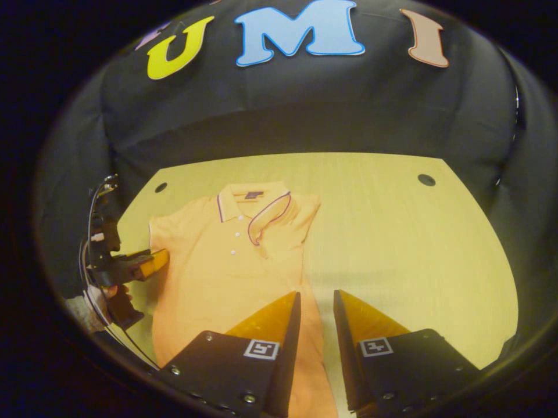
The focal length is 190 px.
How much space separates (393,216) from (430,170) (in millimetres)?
279

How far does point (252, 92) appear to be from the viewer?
0.471 meters

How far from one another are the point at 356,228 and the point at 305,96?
1.432ft

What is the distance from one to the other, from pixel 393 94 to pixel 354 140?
21.8 cm

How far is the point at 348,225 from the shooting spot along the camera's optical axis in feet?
1.133

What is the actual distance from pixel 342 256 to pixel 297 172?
0.306 meters

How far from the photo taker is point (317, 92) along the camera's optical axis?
42.8 cm

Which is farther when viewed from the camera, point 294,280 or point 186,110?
point 186,110

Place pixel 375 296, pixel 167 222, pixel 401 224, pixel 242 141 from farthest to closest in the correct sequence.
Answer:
pixel 242 141 > pixel 167 222 > pixel 401 224 > pixel 375 296

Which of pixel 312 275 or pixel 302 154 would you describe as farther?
pixel 302 154

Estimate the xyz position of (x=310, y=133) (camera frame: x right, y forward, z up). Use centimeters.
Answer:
(8.8, 53.6, 27.1)

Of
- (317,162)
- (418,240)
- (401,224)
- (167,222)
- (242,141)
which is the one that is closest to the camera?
(418,240)

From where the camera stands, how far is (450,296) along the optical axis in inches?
7.03

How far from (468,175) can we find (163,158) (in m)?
1.269

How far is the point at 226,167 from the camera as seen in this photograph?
2.009 ft

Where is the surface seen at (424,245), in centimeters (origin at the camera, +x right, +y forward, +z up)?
(26.9, 26.7, -8.0)

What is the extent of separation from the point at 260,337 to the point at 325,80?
59.7 cm

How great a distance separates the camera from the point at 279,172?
20.86 inches

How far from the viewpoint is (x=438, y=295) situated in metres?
0.191

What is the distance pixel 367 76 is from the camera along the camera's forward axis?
35.0cm

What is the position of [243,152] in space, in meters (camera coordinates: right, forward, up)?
(-0.135, 0.641, 0.227)

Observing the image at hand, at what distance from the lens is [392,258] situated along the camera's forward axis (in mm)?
271

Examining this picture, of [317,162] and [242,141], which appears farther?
[242,141]
